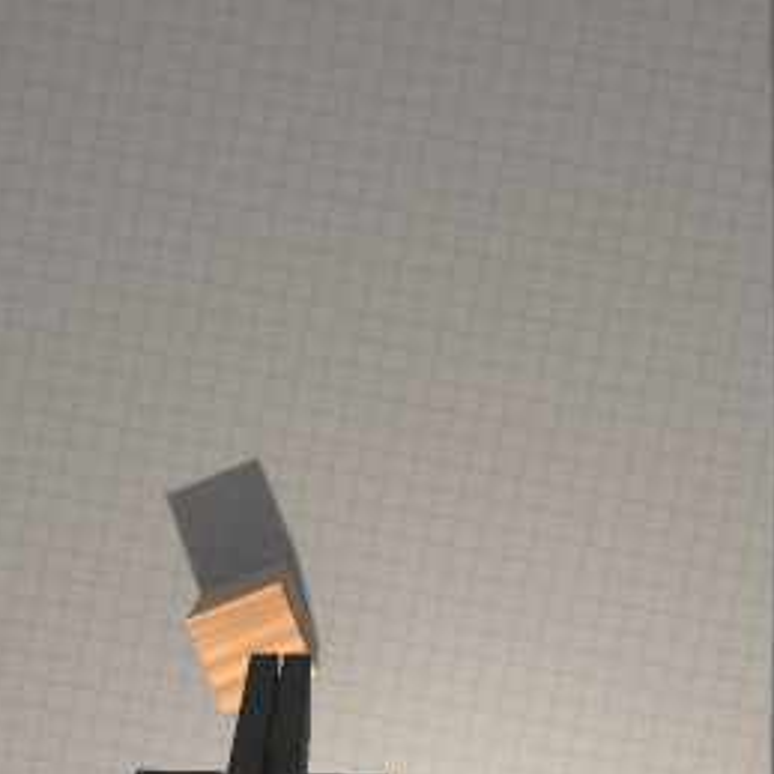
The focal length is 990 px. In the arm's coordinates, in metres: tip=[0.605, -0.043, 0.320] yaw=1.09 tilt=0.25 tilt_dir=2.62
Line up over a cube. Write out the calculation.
Cube: at (249, 626)
Spot straight below the gripper: (320, 484)
Error right in the image ≈ -0.023 m
Error up in the image ≈ -0.046 m
Image right, in the arm's axes = (cos(yaw), sin(yaw)) = (cos(1.09), sin(1.09)) = (0.462, 0.887)
Image up, in the arm's axes = (-sin(yaw), cos(yaw)) = (-0.887, 0.462)
Move = error right * image right + error up * image up = -0.023 * (0.462, 0.887) + (-0.046) * (-0.887, 0.462) = (0.030, -0.042) m
New position = tip + move = (0.605, -0.043) + (0.030, -0.042) = (0.635, -0.085) m
Length of the move = sqrt(0.030^2 + (-0.042)^2) = 0.052 m
Lined up already (within 0.02 m)? 0.052 >= 0.02, so no
